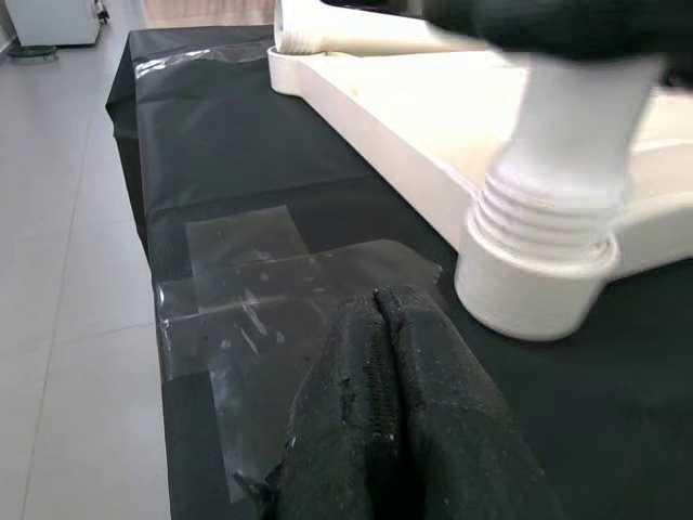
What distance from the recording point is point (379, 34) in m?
0.438

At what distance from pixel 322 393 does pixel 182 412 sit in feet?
0.365

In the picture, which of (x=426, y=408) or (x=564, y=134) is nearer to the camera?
(x=426, y=408)

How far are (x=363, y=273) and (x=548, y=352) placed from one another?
91mm

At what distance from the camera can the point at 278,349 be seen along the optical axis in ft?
0.602

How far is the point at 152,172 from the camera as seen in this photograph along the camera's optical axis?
289mm

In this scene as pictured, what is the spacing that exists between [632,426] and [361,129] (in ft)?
0.773

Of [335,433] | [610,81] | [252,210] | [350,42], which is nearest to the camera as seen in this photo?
[335,433]

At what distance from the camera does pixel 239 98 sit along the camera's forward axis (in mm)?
401

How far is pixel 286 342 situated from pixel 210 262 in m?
0.065

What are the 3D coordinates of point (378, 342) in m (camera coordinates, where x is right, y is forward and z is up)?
(0.005, 0.074, -0.014)

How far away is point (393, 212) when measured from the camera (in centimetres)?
26.7

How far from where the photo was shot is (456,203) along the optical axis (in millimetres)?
225

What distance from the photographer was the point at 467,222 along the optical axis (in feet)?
0.635

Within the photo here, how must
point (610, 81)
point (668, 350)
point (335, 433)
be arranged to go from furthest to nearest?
point (668, 350) → point (610, 81) → point (335, 433)

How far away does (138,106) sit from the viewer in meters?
0.380

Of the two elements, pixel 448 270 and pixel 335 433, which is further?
pixel 448 270

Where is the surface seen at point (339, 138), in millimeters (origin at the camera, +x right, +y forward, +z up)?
(-8, 343, 95)

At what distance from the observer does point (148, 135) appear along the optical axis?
0.336 meters

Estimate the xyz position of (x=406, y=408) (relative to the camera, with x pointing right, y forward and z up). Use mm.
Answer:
(8, 64, -21)

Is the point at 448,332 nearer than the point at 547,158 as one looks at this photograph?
Yes

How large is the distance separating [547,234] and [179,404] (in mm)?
150

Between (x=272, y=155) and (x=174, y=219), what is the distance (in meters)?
0.095
